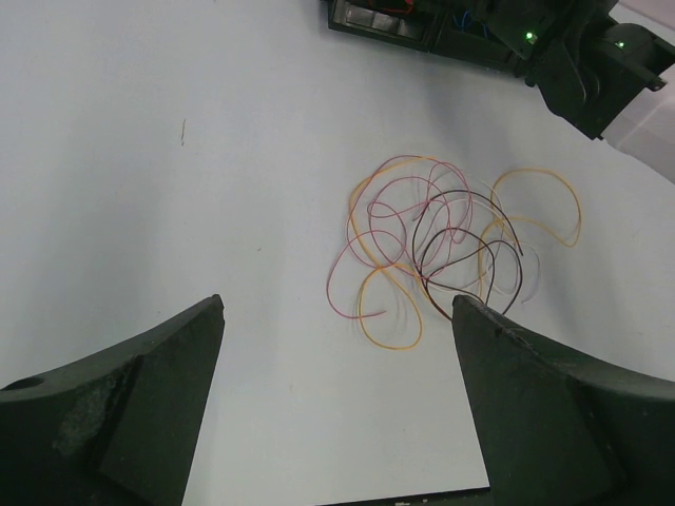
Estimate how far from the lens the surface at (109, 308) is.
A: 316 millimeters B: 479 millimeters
A

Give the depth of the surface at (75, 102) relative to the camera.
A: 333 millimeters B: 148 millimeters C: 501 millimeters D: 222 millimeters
A

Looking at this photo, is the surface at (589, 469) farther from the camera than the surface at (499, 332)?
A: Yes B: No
B

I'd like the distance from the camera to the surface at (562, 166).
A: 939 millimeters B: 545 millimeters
B

